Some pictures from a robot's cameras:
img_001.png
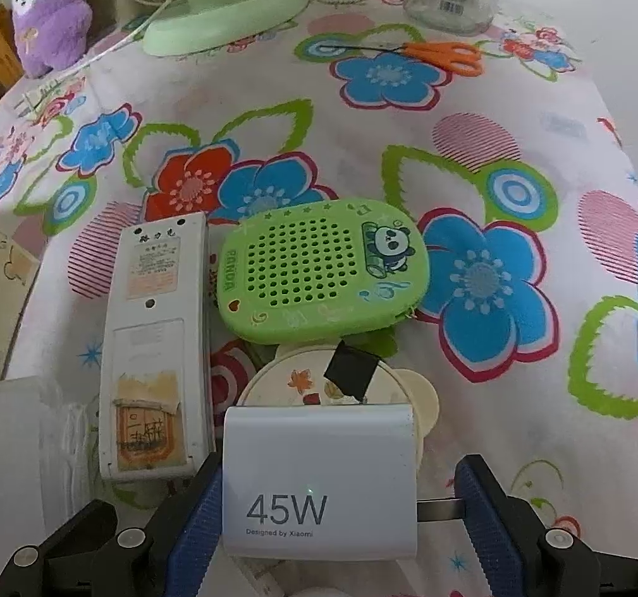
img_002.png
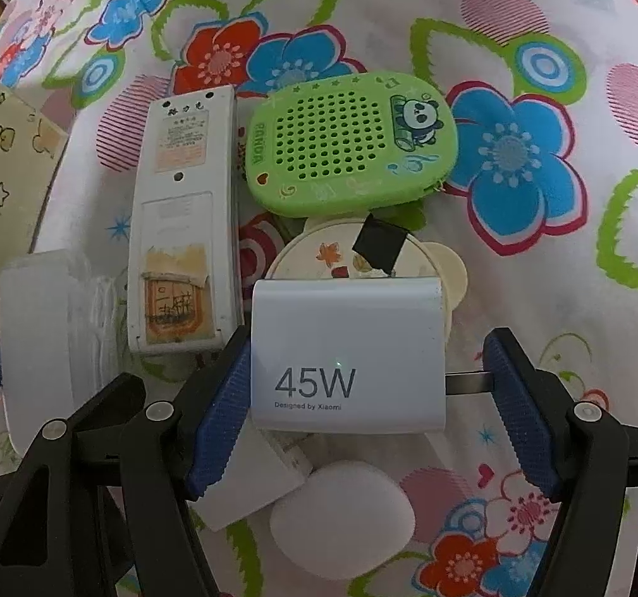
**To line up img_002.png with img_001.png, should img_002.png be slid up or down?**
Down

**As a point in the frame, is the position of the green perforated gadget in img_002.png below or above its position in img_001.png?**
Above

